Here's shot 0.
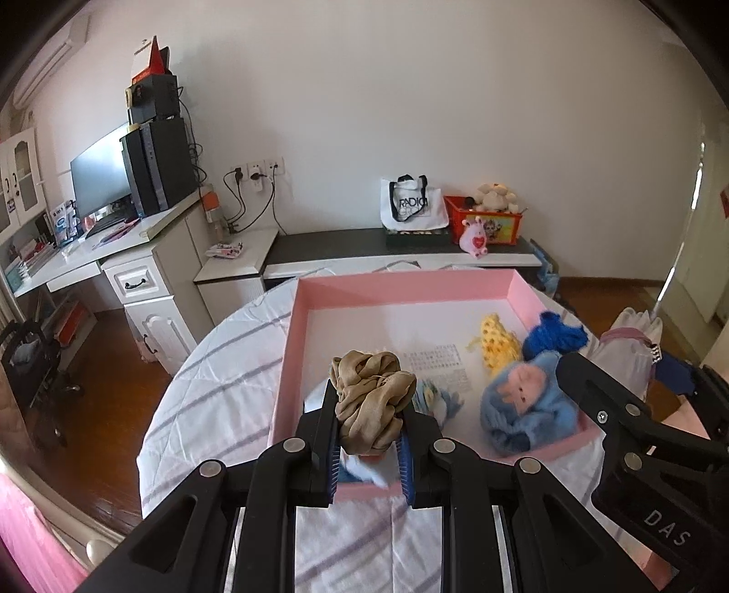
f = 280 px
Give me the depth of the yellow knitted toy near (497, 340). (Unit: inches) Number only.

14.1

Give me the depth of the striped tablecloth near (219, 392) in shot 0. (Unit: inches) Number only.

13.4

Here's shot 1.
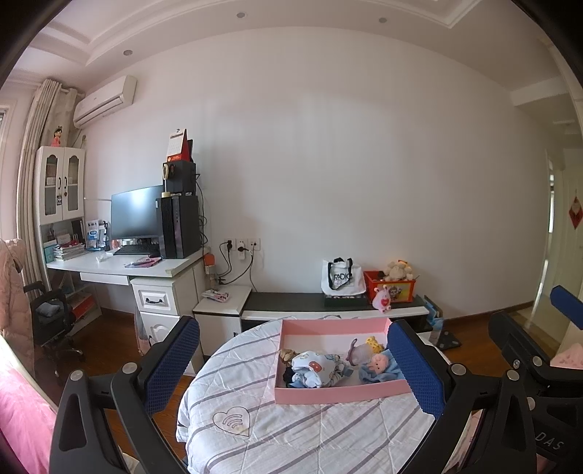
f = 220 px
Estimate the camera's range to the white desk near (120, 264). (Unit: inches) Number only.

47.3

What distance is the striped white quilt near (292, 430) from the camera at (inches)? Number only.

12.7

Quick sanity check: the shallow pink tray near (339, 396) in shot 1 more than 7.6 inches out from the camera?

yes

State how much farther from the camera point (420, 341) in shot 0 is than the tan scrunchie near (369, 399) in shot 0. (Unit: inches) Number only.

11.8

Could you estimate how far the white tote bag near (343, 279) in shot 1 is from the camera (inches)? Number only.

57.4

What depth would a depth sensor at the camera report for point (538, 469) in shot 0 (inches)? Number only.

2.5

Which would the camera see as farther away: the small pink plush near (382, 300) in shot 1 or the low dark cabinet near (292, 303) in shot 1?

low dark cabinet

